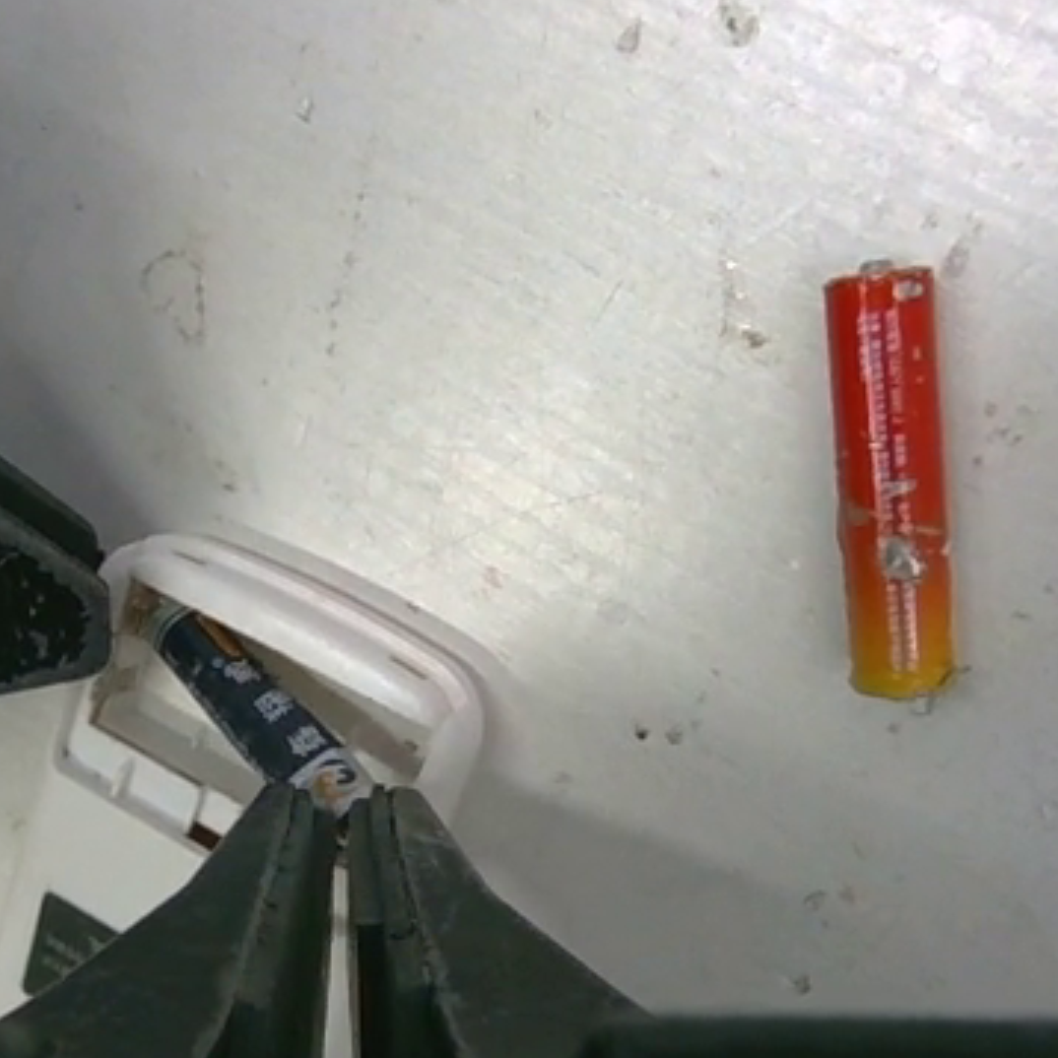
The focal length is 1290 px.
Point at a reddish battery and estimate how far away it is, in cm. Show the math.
Location: (882, 302)
Opposite edges: (877, 261), (905, 697)
Apparent span = sqrt((905 - 877)^2 + (697 - 261)^2) = 437 px
Actual span: about 4.3 cm
Distance = focal length * actual span / apparent span = 1290 * 4.3 / 437 = 12.7 cm
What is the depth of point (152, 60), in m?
0.163
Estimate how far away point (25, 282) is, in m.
0.179
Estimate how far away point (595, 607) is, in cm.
15.2
